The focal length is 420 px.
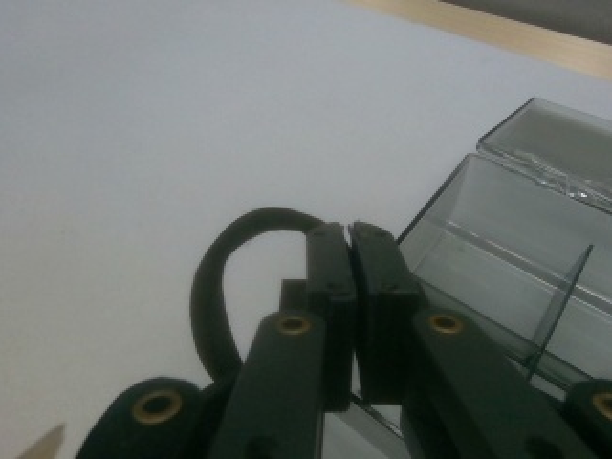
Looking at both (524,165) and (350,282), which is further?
(524,165)

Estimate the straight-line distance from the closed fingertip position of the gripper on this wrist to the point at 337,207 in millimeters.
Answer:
118

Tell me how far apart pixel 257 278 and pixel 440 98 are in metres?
0.184

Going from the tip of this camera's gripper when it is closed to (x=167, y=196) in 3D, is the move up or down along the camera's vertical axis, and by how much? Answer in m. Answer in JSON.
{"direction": "up", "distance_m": 0.026}

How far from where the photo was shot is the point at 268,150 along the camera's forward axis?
262 millimetres

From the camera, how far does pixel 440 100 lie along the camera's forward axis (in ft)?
0.935

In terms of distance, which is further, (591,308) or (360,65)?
(360,65)

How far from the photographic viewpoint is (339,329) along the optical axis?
2.96 inches

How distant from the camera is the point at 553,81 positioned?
29.2cm

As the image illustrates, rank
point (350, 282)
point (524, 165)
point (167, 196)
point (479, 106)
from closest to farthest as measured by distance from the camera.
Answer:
1. point (350, 282)
2. point (524, 165)
3. point (167, 196)
4. point (479, 106)

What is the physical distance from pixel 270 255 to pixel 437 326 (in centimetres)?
14.7

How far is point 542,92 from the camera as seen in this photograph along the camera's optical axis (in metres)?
0.285

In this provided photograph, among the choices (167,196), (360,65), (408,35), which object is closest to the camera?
(167,196)

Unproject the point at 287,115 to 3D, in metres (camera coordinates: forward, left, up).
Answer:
(0.283, 0.012, 0.077)

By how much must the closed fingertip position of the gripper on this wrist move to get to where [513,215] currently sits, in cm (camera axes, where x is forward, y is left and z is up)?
(8.0, -8.7, 1.3)

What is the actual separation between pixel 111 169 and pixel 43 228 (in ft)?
0.174

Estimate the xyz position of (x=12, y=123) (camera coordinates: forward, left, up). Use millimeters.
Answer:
(297, 210, 76)

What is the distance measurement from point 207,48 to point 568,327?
32.5 cm

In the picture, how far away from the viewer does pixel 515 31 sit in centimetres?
36.8

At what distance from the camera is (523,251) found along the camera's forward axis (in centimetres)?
19.8

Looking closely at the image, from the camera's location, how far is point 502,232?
20.0 cm

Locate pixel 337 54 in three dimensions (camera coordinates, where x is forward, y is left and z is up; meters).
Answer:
(0.331, -0.025, 0.140)

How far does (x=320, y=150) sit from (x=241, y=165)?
1.94 inches

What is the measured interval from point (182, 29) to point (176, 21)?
0.060 feet

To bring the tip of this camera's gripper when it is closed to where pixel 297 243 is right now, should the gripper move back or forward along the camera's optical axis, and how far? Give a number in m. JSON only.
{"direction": "forward", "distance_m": 0.102}

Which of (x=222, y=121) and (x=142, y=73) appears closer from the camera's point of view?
(x=222, y=121)

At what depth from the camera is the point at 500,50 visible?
12.67 inches
